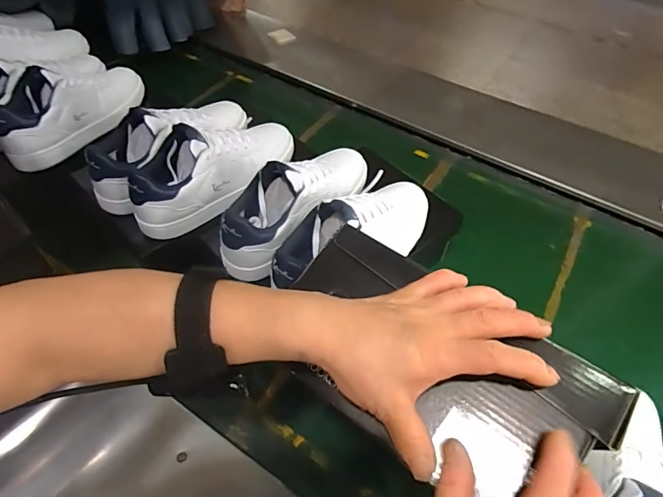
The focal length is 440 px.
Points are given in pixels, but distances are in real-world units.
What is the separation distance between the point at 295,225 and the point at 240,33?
2.862ft

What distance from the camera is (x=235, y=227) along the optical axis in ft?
1.763

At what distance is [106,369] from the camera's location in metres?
0.269

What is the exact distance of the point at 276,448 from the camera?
57.9cm

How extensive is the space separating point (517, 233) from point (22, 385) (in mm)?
788

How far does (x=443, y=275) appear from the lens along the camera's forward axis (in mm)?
314

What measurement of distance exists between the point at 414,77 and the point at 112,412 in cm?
93.8

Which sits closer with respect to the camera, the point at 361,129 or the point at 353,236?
the point at 353,236

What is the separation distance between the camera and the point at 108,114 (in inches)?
29.65

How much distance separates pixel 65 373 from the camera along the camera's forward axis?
0.269 m

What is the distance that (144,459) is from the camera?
562mm

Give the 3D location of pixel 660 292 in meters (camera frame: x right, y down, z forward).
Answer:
(0.576, 0.077, 0.768)

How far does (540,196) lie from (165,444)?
2.659 feet

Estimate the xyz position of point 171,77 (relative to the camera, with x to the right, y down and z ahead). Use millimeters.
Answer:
(-409, -438, 1118)

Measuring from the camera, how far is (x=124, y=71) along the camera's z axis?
82.2 cm

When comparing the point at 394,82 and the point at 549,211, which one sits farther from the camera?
the point at 394,82

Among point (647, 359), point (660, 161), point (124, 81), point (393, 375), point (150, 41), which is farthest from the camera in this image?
point (150, 41)

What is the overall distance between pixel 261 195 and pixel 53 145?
365mm

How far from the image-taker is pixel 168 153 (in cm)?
62.4

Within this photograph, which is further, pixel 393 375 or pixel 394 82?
pixel 394 82

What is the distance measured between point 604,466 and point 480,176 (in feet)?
1.900

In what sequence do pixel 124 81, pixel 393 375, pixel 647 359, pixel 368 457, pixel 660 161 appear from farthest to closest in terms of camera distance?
pixel 660 161
pixel 124 81
pixel 647 359
pixel 368 457
pixel 393 375

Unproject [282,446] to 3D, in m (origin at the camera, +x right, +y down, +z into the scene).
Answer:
(-0.065, 0.262, 0.580)
